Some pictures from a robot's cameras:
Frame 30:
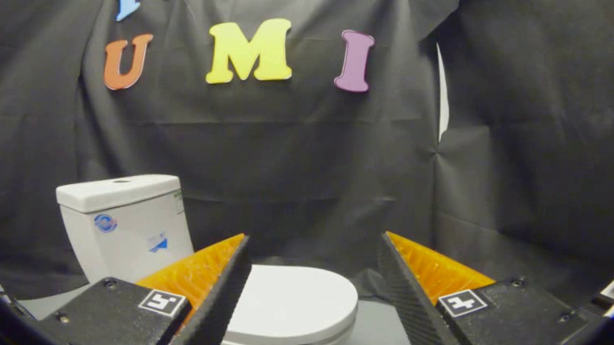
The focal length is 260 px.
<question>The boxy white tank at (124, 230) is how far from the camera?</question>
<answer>466 mm.</answer>
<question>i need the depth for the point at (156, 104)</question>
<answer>1111 mm.</answer>
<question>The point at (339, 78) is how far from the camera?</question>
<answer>1077 mm.</answer>
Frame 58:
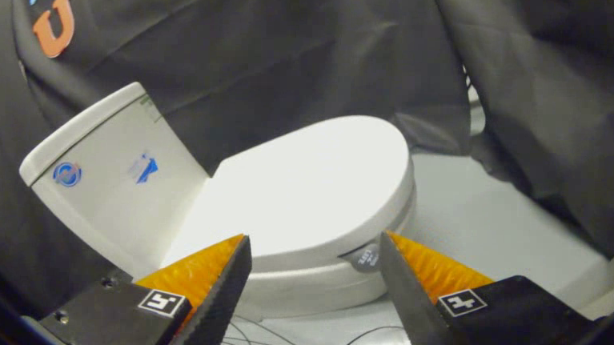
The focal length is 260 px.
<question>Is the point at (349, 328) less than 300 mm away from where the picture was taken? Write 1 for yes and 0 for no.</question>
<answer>0</answer>
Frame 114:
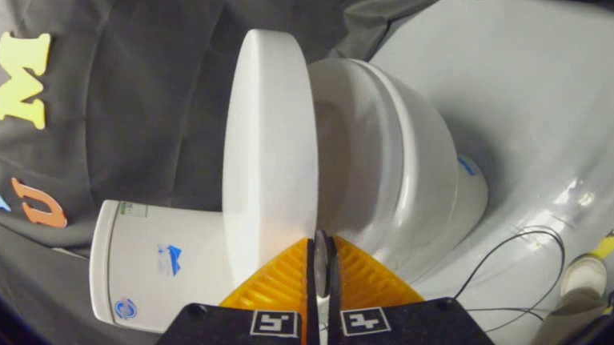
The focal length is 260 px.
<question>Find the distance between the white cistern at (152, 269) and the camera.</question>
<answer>411 mm.</answer>
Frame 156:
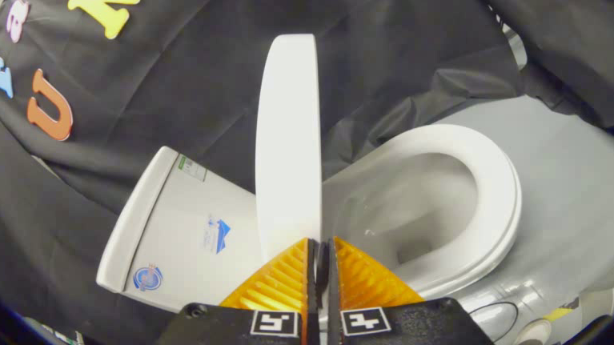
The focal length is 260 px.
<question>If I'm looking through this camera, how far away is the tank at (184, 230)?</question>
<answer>422 mm.</answer>
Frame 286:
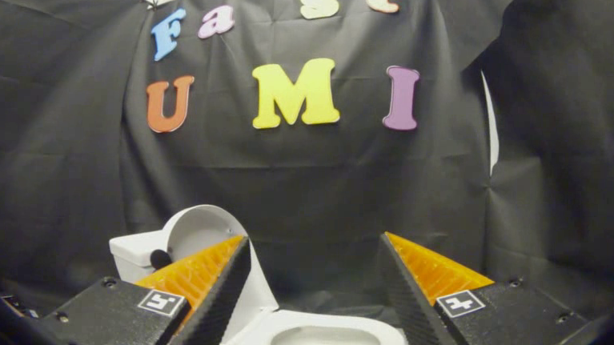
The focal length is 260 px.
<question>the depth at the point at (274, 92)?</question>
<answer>1167 mm.</answer>
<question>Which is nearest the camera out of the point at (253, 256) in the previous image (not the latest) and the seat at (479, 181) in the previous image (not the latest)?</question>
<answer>The seat at (479, 181) in the previous image (not the latest).</answer>
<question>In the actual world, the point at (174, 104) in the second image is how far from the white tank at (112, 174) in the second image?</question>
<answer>755 mm.</answer>
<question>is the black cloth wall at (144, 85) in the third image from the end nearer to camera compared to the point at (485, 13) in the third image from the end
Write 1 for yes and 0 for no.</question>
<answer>0</answer>
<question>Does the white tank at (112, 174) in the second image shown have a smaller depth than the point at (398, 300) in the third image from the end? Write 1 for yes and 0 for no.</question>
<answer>0</answer>
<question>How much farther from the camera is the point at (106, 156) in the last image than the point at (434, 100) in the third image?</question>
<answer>580 mm.</answer>
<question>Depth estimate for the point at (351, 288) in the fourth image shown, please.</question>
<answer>97 mm.</answer>
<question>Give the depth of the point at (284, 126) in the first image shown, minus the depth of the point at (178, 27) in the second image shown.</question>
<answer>387 mm.</answer>
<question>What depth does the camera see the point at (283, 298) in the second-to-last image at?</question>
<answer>90 mm.</answer>
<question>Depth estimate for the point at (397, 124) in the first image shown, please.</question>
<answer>1082 mm.</answer>
